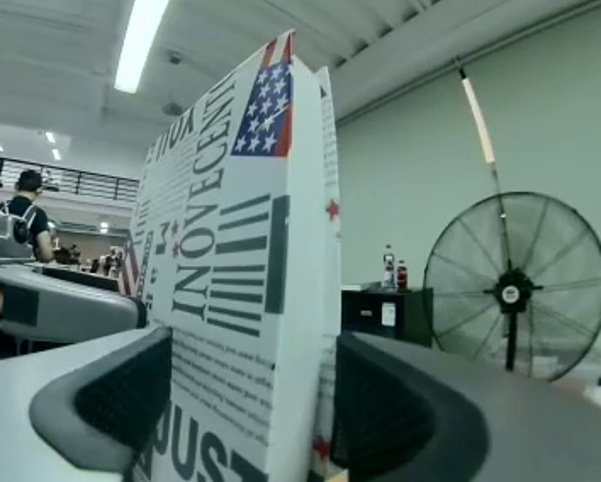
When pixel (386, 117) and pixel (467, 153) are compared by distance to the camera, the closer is pixel (467, 153).
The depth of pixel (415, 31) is 1.4 m.
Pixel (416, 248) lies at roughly 1.7 m from the camera.
